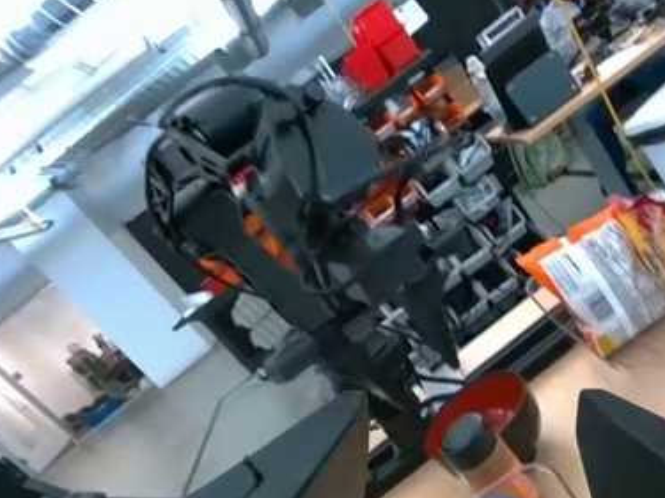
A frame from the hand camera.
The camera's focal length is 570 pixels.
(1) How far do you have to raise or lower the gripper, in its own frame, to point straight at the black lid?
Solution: Down 0.191 m.
